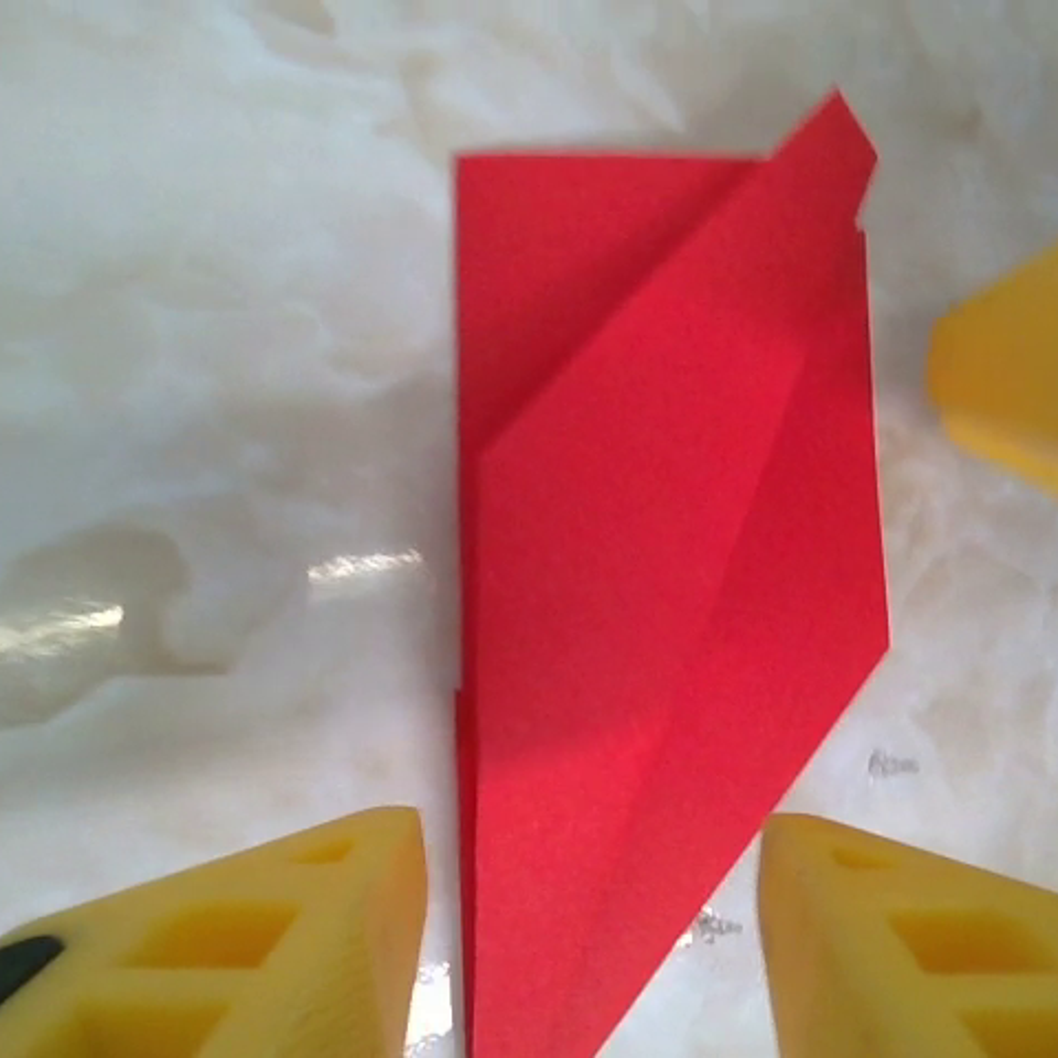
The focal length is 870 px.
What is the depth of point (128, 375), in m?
0.14
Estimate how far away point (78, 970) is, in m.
0.06
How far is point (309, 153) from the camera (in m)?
0.15
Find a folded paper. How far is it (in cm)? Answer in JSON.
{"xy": [646, 574], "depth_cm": 15.6}
